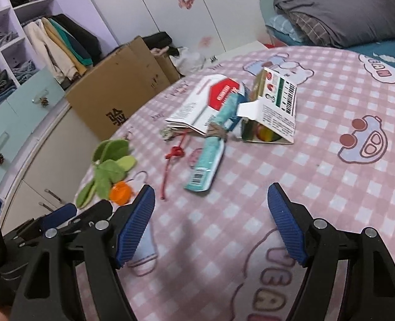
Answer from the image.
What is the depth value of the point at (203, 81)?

27.5 centimeters.

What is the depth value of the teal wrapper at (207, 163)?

18.9 centimeters.

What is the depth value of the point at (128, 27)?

112.9 centimeters.

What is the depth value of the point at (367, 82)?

15.1 centimeters.

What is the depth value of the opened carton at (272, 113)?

16.4 centimeters.

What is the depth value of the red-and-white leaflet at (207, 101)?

24.2 centimeters.

